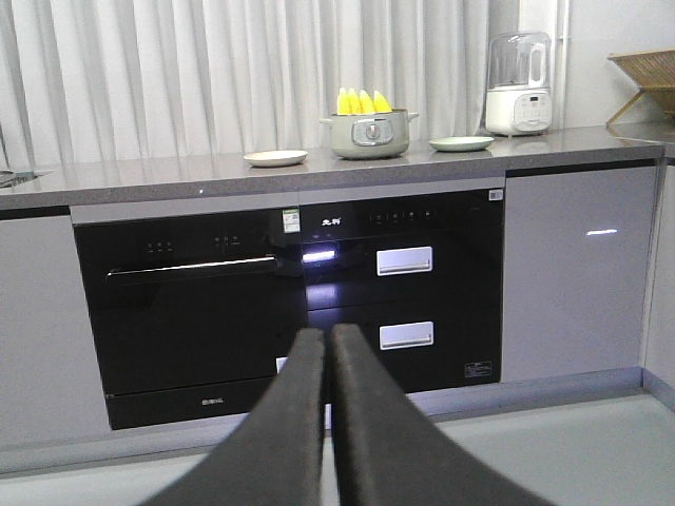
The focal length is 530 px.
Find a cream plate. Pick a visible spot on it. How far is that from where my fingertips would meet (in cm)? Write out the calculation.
Where the fingertips would meet: pixel (326, 363), depth ≈ 12.0 cm
Cream plate: pixel (266, 158), depth ≈ 162.3 cm
Forward = object depth − fingertip depth = 162.3 − 12.0 = 150.3 cm
Right of the fingertips ≈ -18.3 cm
Down from the fingertips ≈ -25.5 cm
Total distance = √(forward² + right² + down²) = √(150.3² + (-18.3)² + (-25.5)²) = 153.5 cm
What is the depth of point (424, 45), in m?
1.948
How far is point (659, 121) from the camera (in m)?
2.084
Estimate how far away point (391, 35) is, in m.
1.926
